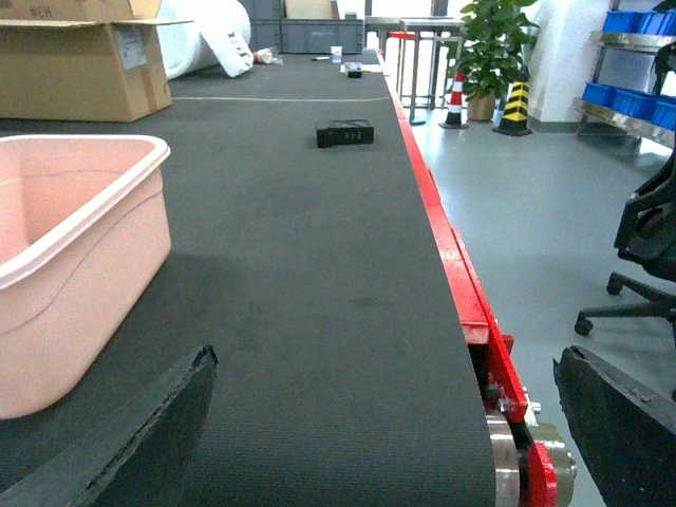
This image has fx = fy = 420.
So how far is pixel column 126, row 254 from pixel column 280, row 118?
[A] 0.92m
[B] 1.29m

[A] 0.92m

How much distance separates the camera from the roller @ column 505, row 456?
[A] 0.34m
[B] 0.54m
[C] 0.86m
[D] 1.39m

[A] 0.34m

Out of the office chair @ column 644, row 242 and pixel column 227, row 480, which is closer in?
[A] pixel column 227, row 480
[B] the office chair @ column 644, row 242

[A] pixel column 227, row 480

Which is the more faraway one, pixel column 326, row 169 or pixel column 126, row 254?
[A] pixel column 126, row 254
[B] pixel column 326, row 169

[B] pixel column 326, row 169

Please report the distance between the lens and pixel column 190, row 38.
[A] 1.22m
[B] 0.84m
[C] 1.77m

[C] 1.77m

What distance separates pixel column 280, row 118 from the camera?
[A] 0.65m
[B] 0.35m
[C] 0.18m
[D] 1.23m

[D] 1.23m

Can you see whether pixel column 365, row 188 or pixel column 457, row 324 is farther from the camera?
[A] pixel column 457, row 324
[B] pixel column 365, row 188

[B] pixel column 365, row 188

